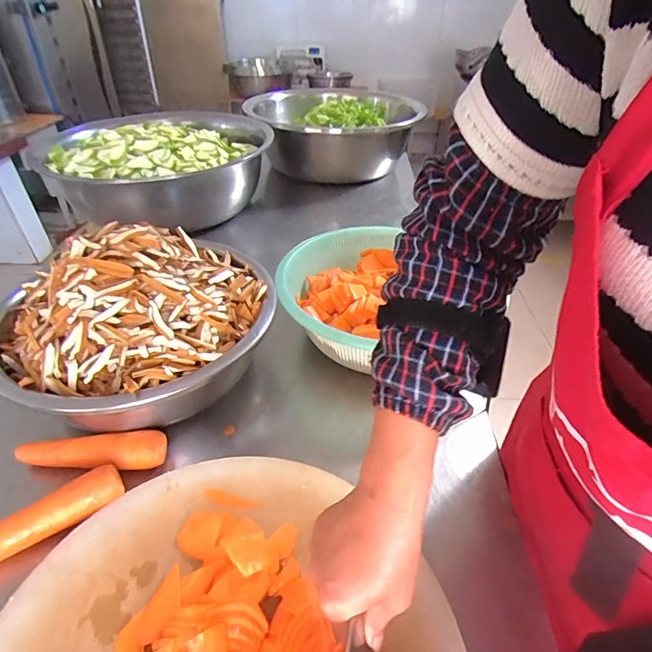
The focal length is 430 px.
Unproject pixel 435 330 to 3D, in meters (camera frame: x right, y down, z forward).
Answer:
(0.079, 0.003, 0.310)

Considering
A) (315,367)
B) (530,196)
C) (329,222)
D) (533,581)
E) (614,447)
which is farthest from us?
(329,222)

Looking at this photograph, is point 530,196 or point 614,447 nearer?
point 614,447

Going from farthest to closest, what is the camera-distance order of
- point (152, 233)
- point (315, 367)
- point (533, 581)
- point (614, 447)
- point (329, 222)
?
1. point (329, 222)
2. point (315, 367)
3. point (152, 233)
4. point (533, 581)
5. point (614, 447)

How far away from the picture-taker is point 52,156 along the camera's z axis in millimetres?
997

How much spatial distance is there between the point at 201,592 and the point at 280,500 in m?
0.112

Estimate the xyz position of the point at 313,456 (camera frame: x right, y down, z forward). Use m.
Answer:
(-0.016, 0.167, 0.550)

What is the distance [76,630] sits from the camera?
37.5cm

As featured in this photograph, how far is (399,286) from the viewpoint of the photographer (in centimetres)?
32.5

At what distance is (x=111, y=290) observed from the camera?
49.1 cm

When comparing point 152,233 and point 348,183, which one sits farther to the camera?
point 348,183

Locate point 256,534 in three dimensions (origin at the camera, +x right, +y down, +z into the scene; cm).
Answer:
(-6.9, 20.8, 42.9)

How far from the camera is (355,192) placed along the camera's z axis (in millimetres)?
1294

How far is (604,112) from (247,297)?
0.475 metres

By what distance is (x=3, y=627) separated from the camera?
1.224 feet

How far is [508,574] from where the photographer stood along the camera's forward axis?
0.449 m

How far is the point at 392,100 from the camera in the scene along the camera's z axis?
1.441 m

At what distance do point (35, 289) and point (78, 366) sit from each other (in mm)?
231

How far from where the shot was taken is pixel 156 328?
1.663 feet

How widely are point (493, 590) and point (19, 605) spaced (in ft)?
1.486

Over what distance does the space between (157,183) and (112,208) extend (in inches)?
4.56

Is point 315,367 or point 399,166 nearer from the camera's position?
point 315,367

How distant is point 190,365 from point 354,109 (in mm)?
1145
